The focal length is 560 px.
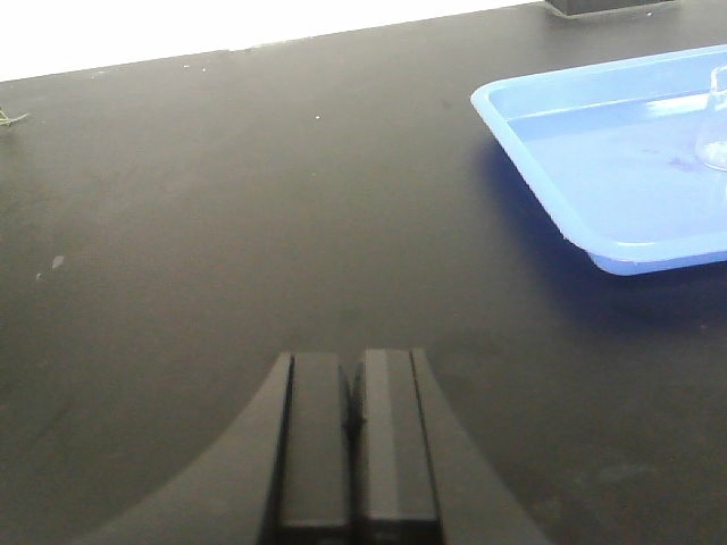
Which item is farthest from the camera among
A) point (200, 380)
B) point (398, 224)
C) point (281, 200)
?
point (281, 200)

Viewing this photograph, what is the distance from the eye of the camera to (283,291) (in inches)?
13.31

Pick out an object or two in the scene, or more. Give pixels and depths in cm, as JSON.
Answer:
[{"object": "blue tray", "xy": [534, 170], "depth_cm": 35.8}]

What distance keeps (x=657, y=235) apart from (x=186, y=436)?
0.28 meters

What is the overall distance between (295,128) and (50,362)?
30.6 cm

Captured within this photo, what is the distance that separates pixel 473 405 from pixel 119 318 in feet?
0.70

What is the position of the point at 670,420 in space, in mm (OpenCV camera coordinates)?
(133, 72, 236)

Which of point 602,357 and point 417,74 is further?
point 417,74

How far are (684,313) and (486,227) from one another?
122 mm

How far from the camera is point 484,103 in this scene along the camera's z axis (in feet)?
1.48

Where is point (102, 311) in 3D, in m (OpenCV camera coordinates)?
(-0.154, 0.039, 0.345)

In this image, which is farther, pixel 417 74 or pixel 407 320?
pixel 417 74

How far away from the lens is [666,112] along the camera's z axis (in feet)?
1.48

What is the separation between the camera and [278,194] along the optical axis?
1.425 ft

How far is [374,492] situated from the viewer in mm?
75

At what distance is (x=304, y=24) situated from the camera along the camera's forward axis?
0.78 meters

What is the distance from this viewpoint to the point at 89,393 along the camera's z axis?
0.955ft

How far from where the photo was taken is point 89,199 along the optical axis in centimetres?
46.9
